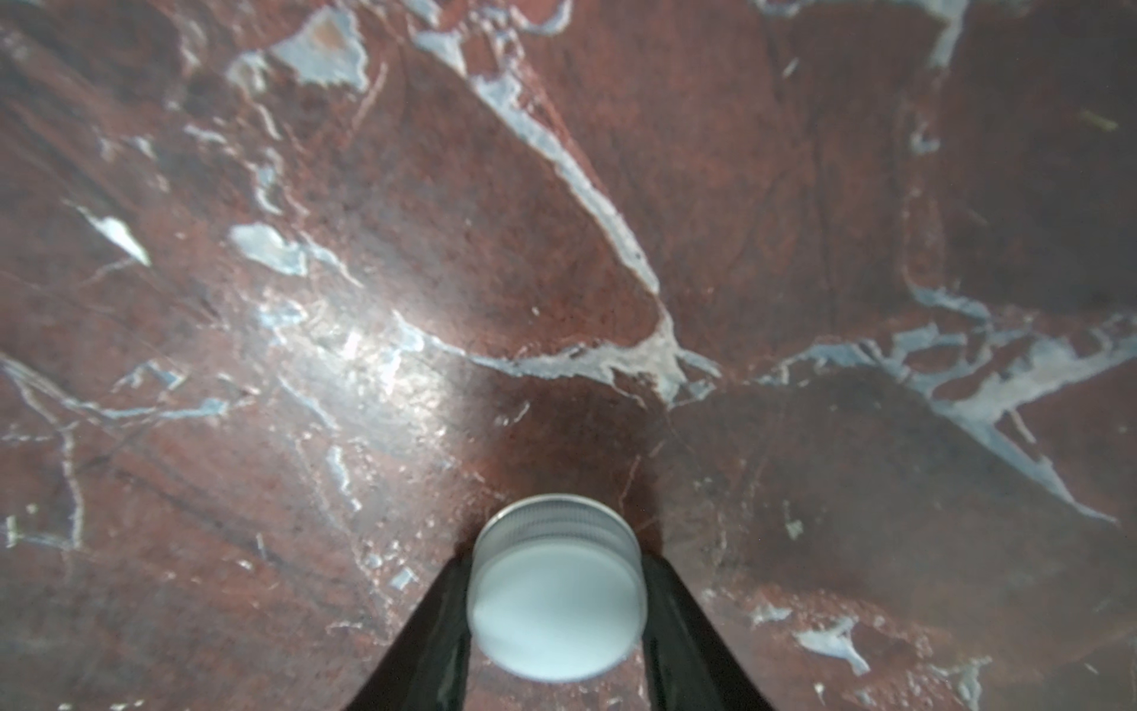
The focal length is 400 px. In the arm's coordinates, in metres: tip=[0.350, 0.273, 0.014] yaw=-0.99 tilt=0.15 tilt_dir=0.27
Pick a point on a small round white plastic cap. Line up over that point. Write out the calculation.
Small round white plastic cap: at (558, 591)
Spot straight below the gripper: (561, 577)
Gap right in the image ~ -0.001 m
Gap up in the image ~ 0.009 m, ignoring height (the point only appears below the landing spot because of the viewpoint)
Image right, in the arm's axes = (cos(yaw), sin(yaw)) = (cos(-0.99), sin(-0.99)) = (0.549, -0.836)
Image up, in the arm's axes = (-sin(yaw), cos(yaw)) = (0.836, 0.549)
Move = gap right * image right + gap up * image up = -0.001 * (0.549, -0.836) + 0.009 * (0.836, 0.549) = (0.007, 0.006) m
Target = tip + move = (0.350, 0.273) + (0.007, 0.006) = (0.357, 0.279) m
Distance to move = sqrt(0.007**2 + 0.006**2) = 0.009 m
Lined up before the move (within 0.02 m)? 0.009 < 0.02, so yes
